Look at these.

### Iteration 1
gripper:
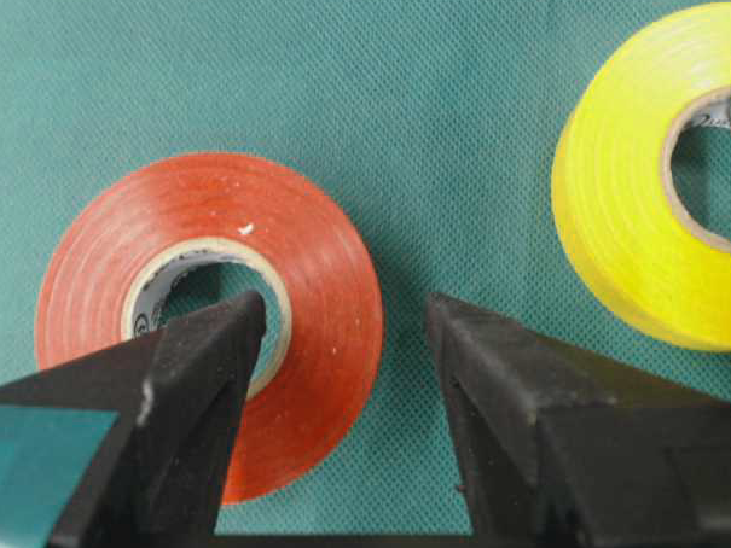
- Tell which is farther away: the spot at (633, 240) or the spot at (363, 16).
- The spot at (363, 16).
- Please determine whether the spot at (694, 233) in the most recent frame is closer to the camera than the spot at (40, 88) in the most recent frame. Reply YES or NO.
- YES.
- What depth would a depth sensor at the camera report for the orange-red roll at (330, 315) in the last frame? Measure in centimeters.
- 16.2 cm.

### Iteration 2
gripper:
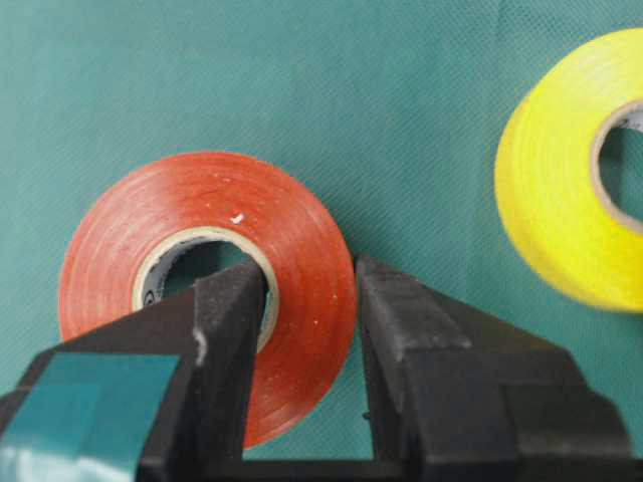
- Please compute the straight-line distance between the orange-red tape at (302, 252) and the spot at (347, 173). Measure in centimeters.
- 3.9 cm.

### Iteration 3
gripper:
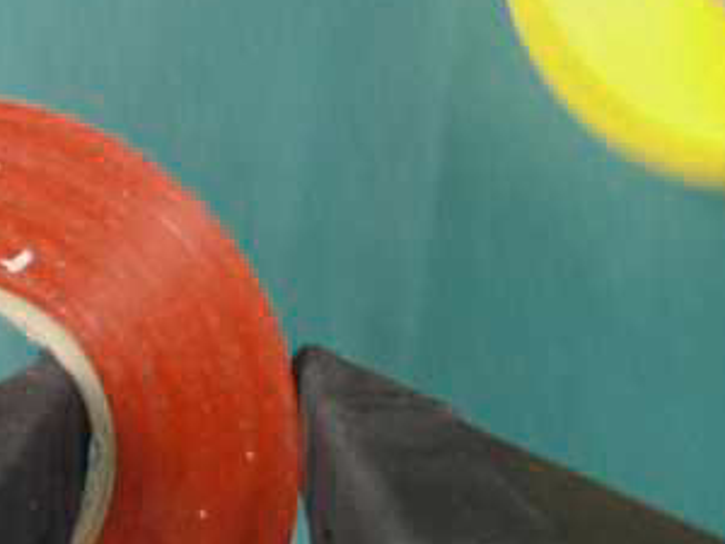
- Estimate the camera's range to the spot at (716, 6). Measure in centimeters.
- 21.9 cm.
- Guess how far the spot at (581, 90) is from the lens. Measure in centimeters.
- 22.7 cm.
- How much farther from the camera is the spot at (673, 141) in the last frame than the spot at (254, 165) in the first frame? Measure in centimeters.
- 5.4 cm.
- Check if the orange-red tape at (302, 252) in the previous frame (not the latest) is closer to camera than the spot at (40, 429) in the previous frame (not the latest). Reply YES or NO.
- NO.

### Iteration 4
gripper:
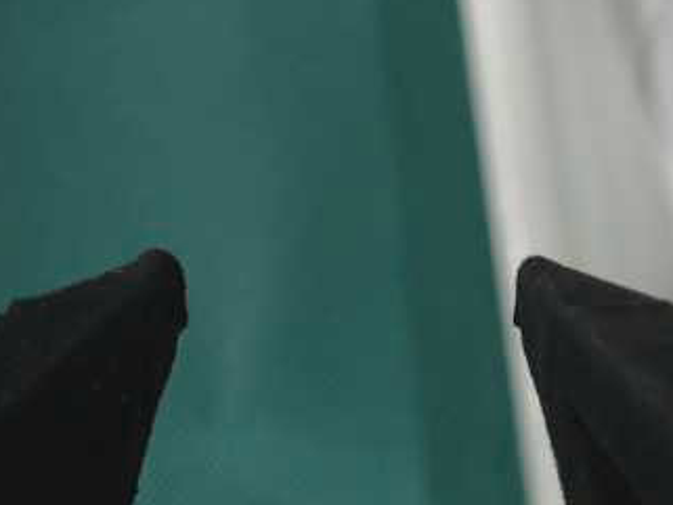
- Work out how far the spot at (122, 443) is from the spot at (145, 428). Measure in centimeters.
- 0.6 cm.
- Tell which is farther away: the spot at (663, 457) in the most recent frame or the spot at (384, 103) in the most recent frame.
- The spot at (384, 103) in the most recent frame.
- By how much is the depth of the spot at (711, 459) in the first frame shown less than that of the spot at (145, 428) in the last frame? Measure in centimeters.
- 5.9 cm.
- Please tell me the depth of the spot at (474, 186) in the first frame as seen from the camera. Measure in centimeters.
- 18.4 cm.
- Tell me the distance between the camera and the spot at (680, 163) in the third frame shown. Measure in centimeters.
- 22.8 cm.
